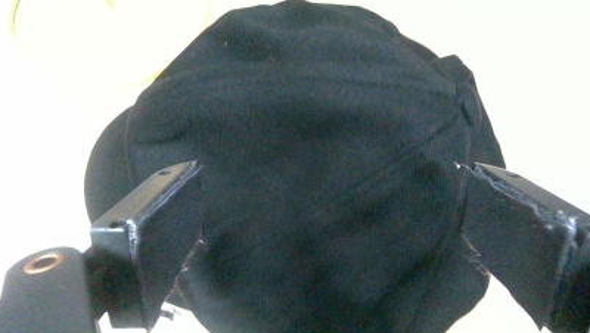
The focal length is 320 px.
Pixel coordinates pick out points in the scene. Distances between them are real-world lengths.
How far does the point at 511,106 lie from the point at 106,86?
34.6cm

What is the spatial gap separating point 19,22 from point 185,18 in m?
0.133

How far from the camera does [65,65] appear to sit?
0.847 feet

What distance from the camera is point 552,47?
0.313 meters

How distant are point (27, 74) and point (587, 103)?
485 millimetres

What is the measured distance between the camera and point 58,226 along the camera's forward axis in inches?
8.55

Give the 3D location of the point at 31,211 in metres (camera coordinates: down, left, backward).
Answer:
(0.031, 0.179, -0.219)

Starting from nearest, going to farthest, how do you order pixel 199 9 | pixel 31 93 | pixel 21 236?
1. pixel 21 236
2. pixel 31 93
3. pixel 199 9

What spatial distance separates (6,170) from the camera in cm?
22.7

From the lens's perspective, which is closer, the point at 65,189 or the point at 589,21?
the point at 65,189

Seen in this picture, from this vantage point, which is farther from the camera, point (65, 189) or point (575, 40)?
point (575, 40)

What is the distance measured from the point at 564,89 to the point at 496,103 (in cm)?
7.5

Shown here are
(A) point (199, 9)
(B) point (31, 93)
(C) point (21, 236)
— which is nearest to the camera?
(C) point (21, 236)

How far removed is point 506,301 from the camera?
0.225 metres

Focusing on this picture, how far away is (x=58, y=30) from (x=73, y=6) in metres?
0.027

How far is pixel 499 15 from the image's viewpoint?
1.060 ft

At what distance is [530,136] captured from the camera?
27.6 cm

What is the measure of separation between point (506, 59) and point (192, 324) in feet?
1.154

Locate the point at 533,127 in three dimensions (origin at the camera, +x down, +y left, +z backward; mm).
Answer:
(-35, -211, -279)

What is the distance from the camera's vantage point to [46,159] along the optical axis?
0.232 m

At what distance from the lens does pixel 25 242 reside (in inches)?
8.35

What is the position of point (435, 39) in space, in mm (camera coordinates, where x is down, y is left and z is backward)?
(-123, -135, -304)

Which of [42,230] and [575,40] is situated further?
[575,40]
